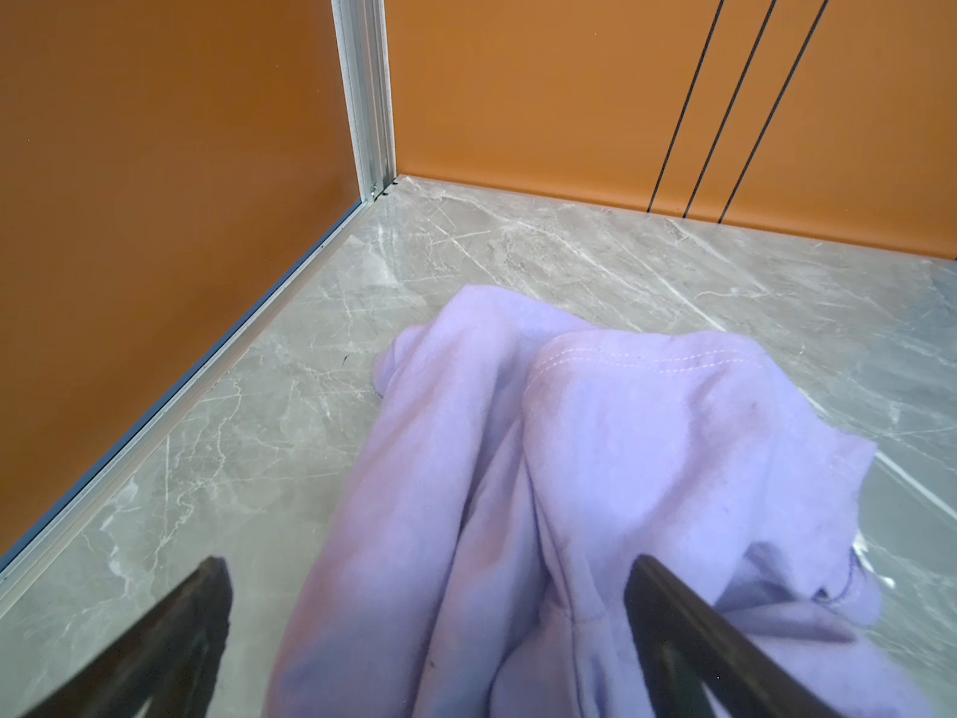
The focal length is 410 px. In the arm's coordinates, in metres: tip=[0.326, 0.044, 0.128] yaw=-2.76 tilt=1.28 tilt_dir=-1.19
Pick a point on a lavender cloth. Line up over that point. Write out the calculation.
Lavender cloth: pixel (564, 448)
Going straight down, the gripper lands at: (430, 633)
Error right in the picture: about 0.049 m
Error up in the picture: about 0.049 m
Picture right, in the arm's axes = (cos(yaw), sin(yaw)) = (cos(-2.76), sin(-2.76)) = (-0.928, -0.372)
Picture up, in the arm's axes = (-sin(yaw), cos(yaw)) = (0.372, -0.928)
Move = error right * picture right + error up * picture up = 0.049 * (-0.928, -0.372) + 0.049 * (0.372, -0.928) = (-0.027, -0.064) m
New position = tip + move = (0.326, 0.044) + (-0.027, -0.064) = (0.299, -0.020) m
Distance to move = sqrt((-0.027)^2 + (-0.064)^2) = 0.069 m
Lined up before the move (within 0.02 m)? 0.069 >= 0.02, so no
